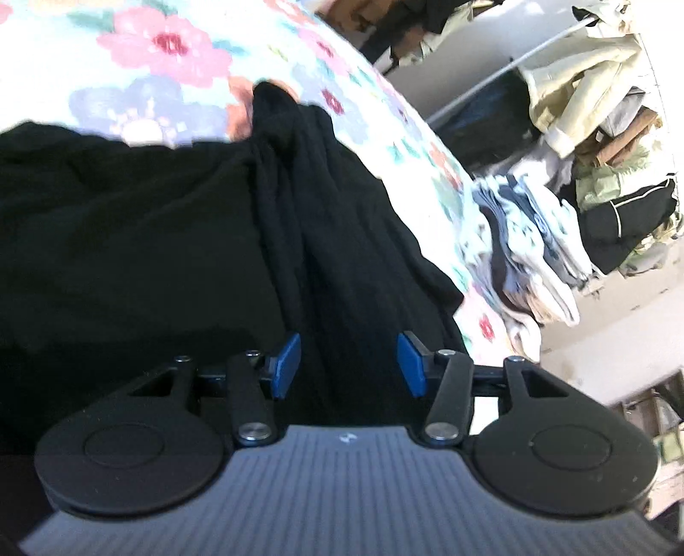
Need depth of pixel (593, 89) from the camera. Report lengths in centimeters. Format: JSON Answer: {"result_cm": 71.6}
From where this photo was taken, how far away is pixel (204, 49) (centimeters)? Format: JSON Answer: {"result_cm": 25.9}
depth of the floral bedspread at pixel (170, 46)
Report lengths in centimeters. Format: JSON Answer: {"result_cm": 22.3}
which one is more distant the rail at pixel (514, 66) or pixel (452, 362)
Format: JSON Answer: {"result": "rail at pixel (514, 66)"}
depth check: the black garment at pixel (149, 239) beyond pixel (546, 26)? Format: JSON Answer: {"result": false}
From this vantage point, how far off is pixel (503, 118) (centimeters)? Format: JSON Answer: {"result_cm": 104.5}
Pixel (330, 328) — depth (centimeters)? Format: JSON Answer: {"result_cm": 22.4}
